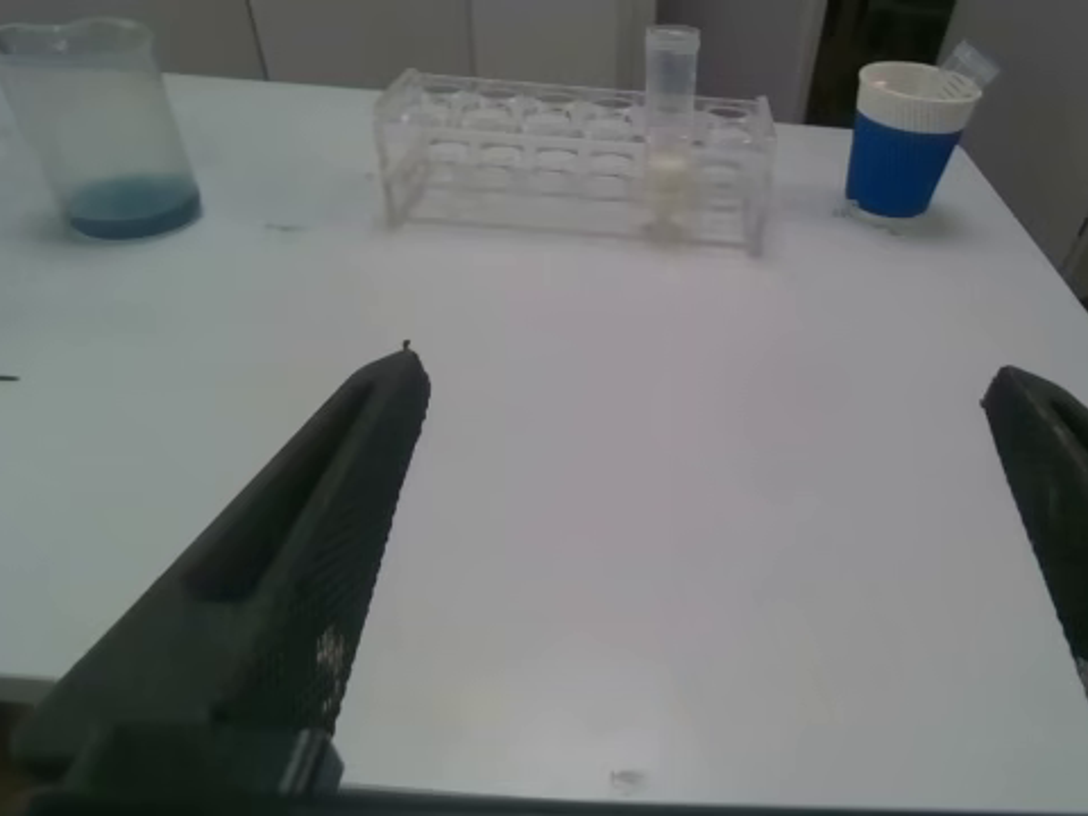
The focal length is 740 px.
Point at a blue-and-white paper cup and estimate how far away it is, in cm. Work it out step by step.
Location: (914, 98)
Opposite edges: (904, 217), (922, 64)
Span in pixels = sqrt((922 - 904)^2 + (217 - 64)^2) = 154 px
Real span ≈ 10.1 cm
Depth = focal length * real span / span in pixels = 740 * 10.1 / 154 = 48.5 cm
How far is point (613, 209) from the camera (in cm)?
48.8
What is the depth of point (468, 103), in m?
0.466
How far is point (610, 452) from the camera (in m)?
0.327
